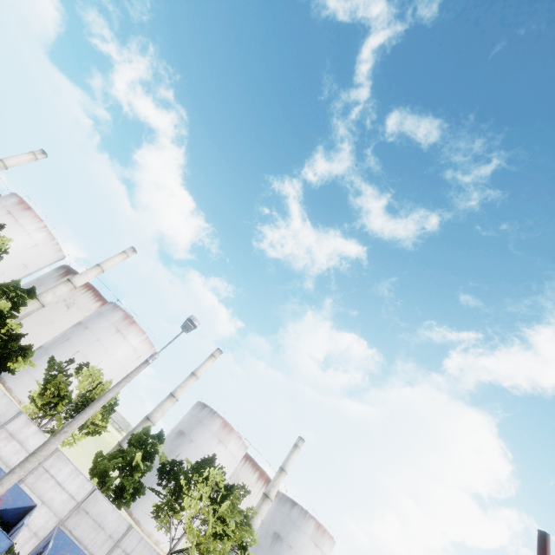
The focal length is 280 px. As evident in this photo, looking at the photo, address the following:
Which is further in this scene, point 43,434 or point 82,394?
point 82,394

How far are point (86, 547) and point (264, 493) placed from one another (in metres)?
41.2

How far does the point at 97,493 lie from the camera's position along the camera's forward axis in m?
15.8

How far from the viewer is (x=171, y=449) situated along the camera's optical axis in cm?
4500

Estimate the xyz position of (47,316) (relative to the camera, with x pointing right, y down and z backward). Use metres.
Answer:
(-59.48, 10.19, -71.69)

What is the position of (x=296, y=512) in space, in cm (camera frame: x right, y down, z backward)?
(340, 4298, -5066)

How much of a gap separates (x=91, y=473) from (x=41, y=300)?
3240 cm

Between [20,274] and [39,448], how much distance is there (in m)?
52.4

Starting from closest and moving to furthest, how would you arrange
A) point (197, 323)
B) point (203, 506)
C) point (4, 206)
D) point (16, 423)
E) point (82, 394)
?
point (197, 323) < point (16, 423) < point (82, 394) < point (203, 506) < point (4, 206)

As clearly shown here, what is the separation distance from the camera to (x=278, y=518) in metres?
50.9

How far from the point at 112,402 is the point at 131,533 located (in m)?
7.87

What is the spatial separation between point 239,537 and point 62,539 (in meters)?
12.6

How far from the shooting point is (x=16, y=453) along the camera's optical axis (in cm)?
1494

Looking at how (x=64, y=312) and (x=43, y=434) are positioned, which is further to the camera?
(x=64, y=312)

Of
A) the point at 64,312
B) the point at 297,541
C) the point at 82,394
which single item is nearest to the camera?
the point at 82,394

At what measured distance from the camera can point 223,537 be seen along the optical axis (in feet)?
63.8

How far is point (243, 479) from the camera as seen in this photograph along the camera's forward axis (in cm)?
7906

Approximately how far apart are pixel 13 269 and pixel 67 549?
4796cm

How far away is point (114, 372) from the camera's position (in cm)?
4425

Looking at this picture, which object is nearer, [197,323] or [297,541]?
[197,323]

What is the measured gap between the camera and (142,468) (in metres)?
20.4

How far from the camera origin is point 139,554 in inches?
619

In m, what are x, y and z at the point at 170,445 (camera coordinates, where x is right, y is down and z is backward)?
(-17.67, 27.68, -45.78)
